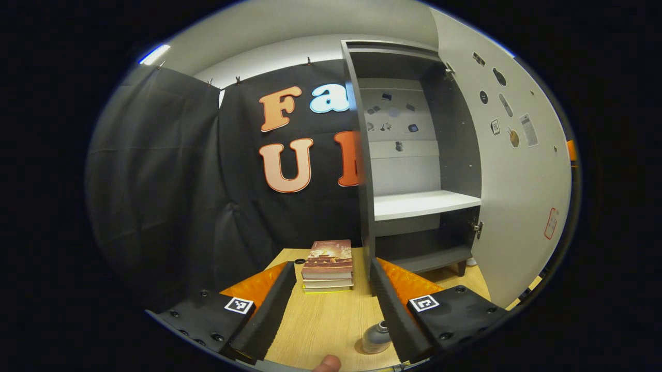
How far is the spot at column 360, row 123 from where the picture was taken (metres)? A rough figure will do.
0.35 m
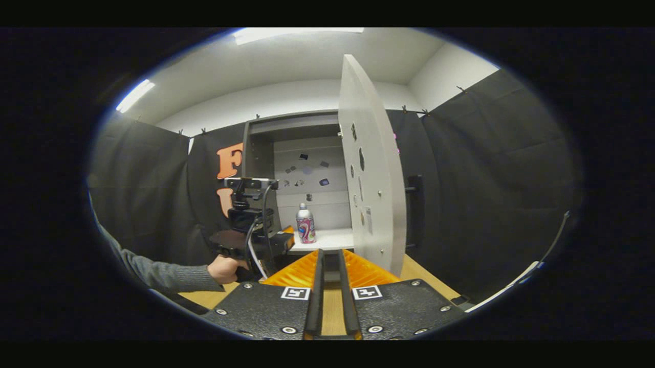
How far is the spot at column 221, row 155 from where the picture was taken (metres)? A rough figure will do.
0.88 m
